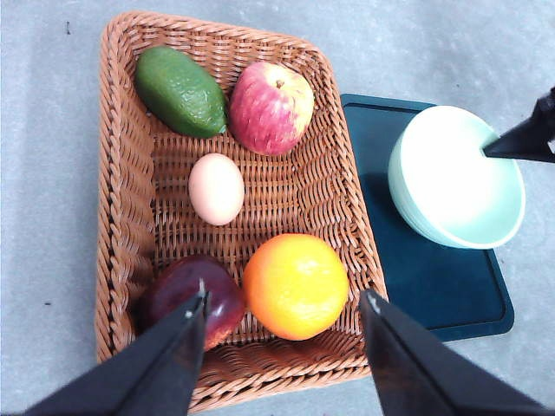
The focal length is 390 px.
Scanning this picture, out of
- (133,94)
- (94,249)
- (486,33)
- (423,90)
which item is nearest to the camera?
(94,249)

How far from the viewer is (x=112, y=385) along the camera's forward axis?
0.076 m

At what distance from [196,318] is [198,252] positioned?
0.215m

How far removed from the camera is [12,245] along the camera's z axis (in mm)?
285

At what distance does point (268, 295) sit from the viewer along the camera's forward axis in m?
0.269

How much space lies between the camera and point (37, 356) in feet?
0.867

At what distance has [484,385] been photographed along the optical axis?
0.249ft

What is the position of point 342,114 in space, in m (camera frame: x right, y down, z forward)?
(0.049, -0.084, 0.356)

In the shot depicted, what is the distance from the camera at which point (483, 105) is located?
0.537 m

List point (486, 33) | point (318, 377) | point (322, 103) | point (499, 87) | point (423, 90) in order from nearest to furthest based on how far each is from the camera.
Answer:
1. point (318, 377)
2. point (322, 103)
3. point (423, 90)
4. point (499, 87)
5. point (486, 33)

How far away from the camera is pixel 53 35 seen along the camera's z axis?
0.359 m

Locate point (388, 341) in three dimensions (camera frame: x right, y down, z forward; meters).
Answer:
(0.025, 0.033, 0.098)

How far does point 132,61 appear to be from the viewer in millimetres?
325

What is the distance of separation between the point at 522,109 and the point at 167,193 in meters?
0.510

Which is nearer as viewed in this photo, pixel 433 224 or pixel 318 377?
pixel 318 377

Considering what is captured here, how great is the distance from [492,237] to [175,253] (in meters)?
0.281

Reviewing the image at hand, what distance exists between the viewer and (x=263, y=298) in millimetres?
270

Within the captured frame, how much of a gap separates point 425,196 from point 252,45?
0.229 m

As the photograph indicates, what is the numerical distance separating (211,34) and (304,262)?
21.3cm

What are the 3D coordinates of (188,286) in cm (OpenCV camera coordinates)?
(-6.2, 4.9, 24.4)

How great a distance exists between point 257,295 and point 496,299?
27.8cm

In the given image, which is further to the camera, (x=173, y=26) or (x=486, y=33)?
(x=486, y=33)
